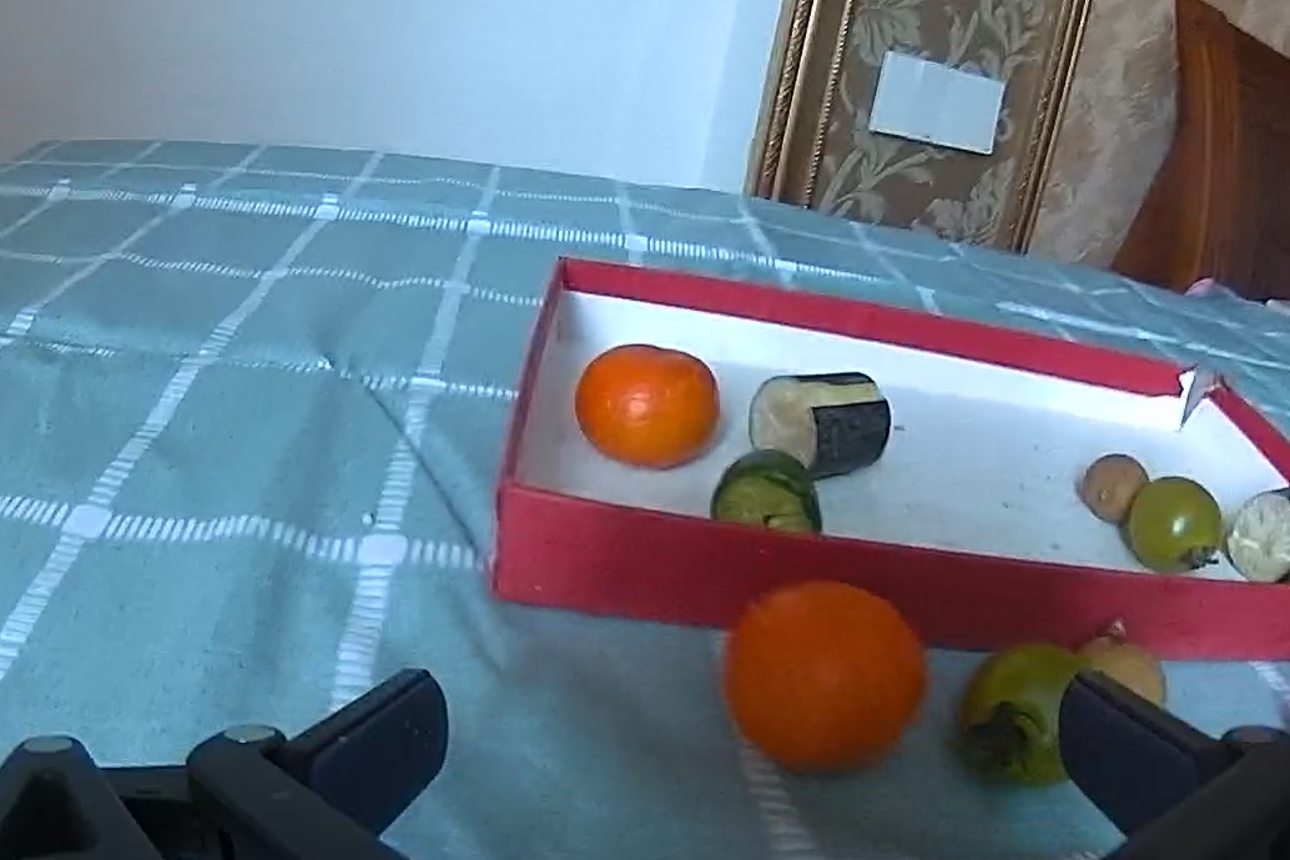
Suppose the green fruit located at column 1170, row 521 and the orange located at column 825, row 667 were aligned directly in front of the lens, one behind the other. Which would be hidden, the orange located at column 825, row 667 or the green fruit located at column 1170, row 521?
the green fruit
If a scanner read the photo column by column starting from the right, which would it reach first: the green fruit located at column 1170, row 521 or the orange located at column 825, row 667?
the green fruit
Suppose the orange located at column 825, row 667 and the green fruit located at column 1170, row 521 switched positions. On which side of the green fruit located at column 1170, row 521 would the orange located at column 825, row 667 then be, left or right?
right
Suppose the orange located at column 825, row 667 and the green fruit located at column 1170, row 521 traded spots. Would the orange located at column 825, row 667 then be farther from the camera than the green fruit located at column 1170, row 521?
yes
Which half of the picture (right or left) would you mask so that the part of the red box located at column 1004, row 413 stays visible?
left
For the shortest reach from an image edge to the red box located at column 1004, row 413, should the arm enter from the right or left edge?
right
